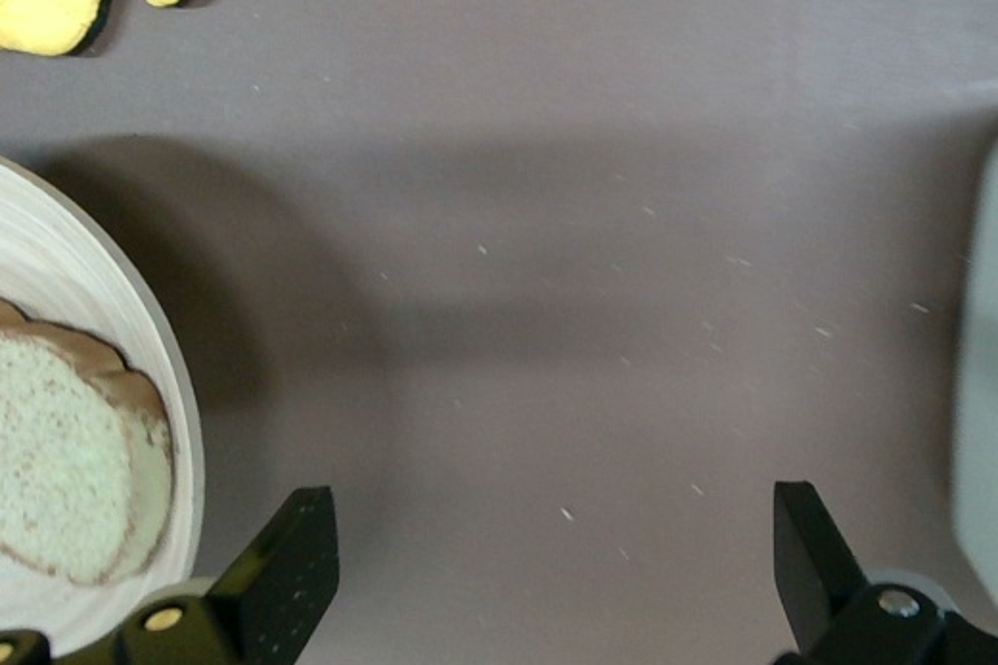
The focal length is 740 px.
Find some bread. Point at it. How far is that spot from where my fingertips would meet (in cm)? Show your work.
Where the fingertips would meet: pixel (555, 497), depth ≈ 16.4 cm
Bread: pixel (77, 426), depth ≈ 33.4 cm
Forward = object depth - fingertip depth = 33.4 - 16.4 = 17.0 cm
Right of the fingertips ≈ -22.9 cm
Down from the fingertips ≈ 3.1 cm
Distance = sqrt(forward^2 + right^2 + down^2) = sqrt(17.0^2 + (-22.9)^2 + 3.1^2) = 28.7 cm
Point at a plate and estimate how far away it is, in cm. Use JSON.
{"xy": [52, 261], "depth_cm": 32.7}
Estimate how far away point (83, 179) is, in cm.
40.4
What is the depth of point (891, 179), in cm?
35.9
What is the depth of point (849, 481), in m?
0.385
